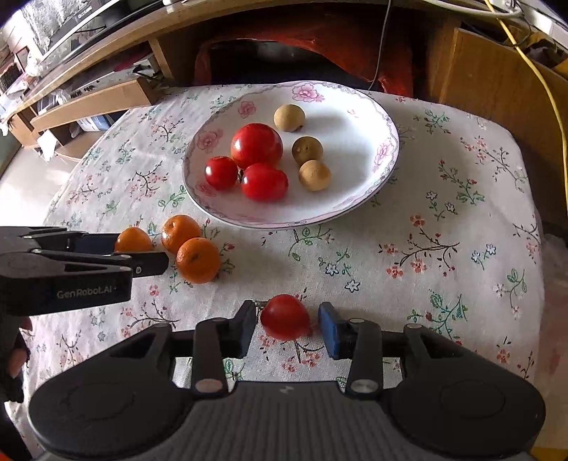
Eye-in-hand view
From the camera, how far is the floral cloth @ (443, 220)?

0.176m

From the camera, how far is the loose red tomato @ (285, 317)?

0.132m

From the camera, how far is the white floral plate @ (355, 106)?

0.219m

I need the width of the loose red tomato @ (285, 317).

0.025m

